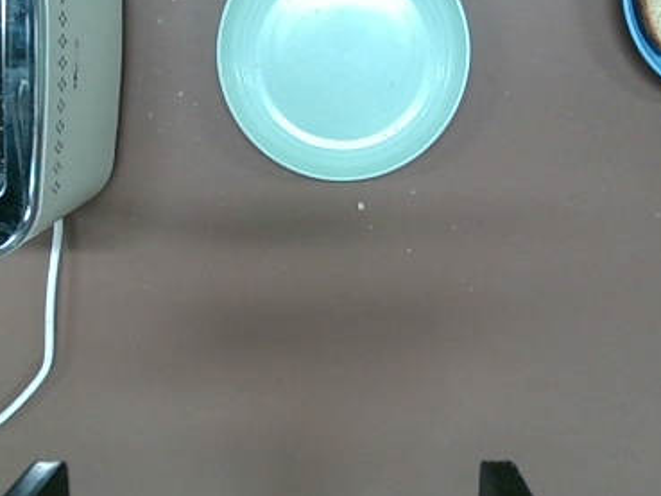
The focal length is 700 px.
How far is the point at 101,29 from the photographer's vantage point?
1.594 feet

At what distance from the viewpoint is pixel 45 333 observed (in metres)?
0.626

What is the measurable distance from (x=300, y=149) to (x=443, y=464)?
13.10 inches

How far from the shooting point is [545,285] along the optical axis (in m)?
0.622

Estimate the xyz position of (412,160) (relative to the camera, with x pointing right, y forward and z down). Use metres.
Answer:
(0.070, 0.589, -0.075)

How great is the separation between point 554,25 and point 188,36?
299 mm

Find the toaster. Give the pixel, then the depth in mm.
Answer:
[74, 45], 435 mm

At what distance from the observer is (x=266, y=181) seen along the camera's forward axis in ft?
1.944

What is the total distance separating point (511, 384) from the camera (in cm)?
64.9

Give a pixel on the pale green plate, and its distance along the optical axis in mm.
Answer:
(343, 49), 557 mm

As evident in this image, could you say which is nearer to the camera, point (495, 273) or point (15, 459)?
point (495, 273)

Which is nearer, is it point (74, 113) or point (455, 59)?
point (74, 113)

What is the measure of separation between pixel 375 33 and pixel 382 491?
428mm

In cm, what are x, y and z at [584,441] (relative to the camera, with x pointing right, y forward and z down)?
(24.1, 66.8, 18.3)

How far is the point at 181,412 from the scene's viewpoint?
65.5cm

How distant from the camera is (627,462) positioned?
0.674 meters

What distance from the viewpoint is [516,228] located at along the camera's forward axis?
0.607 m

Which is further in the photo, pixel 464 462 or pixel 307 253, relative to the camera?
pixel 464 462

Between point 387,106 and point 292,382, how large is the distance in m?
0.265
